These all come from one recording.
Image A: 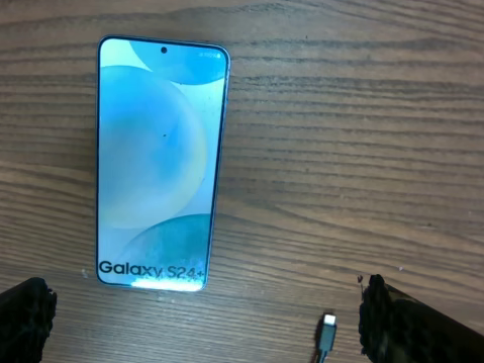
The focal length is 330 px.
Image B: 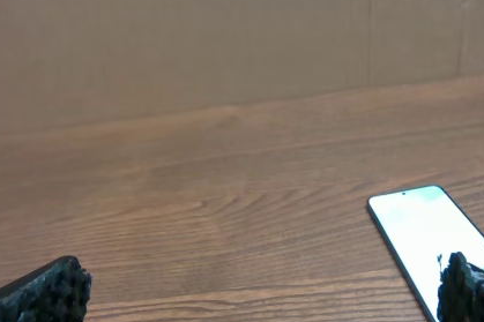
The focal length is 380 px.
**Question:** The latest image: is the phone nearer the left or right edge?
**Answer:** Right

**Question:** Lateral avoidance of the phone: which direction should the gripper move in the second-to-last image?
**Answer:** Right

